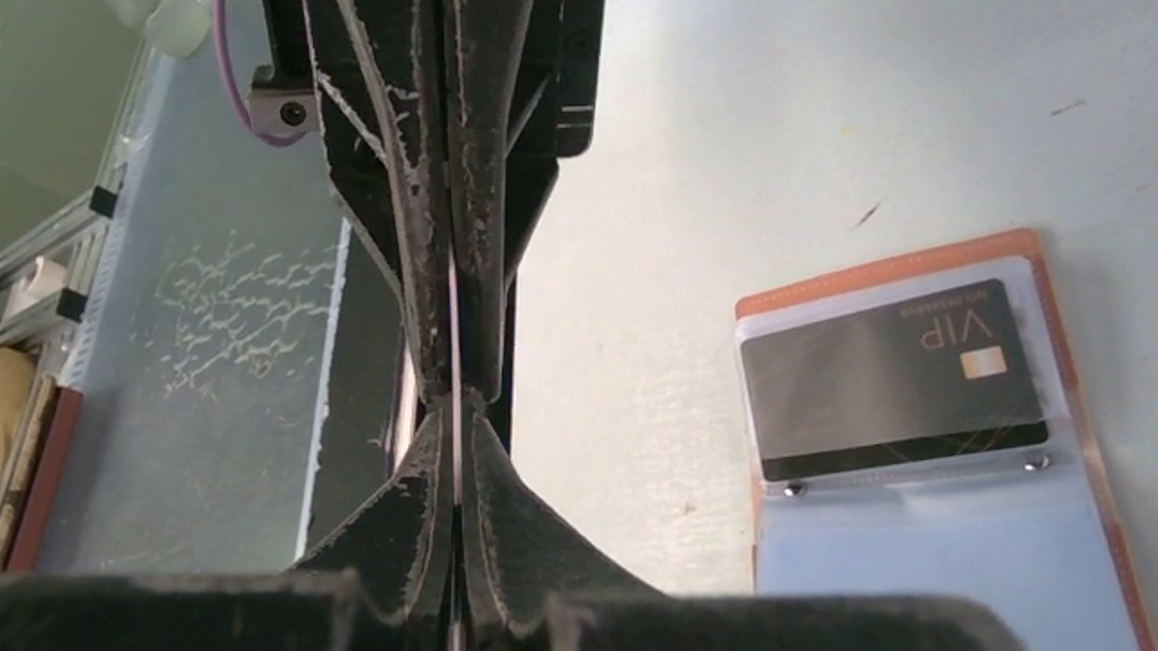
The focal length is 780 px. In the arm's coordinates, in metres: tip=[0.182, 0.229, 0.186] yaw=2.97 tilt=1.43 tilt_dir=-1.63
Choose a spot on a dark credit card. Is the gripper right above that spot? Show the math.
Dark credit card: pixel (894, 383)
Going straight down, the gripper lands at: (765, 585)
Offset right in the picture ≈ 0.059 m
Offset up in the picture ≈ 0.055 m
Picture right, in the arm's axes = (cos(yaw), sin(yaw)) = (cos(2.97), sin(2.97)) = (-0.985, 0.171)
Picture up, in the arm's axes = (-sin(yaw), cos(yaw)) = (-0.171, -0.985)
Move = offset right × picture right + offset up × picture up = 0.059 × (-0.985, 0.171) + 0.055 × (-0.171, -0.985) = (-0.068, -0.044) m
Goal = tip + move = (0.182, 0.229) + (-0.068, -0.044) = (0.114, 0.185) m
Length of the move = √((-0.068)² + (-0.044)²) = 0.081 m
Lined up (within 0.02 m)? 0.081 ≥ 0.02, so no
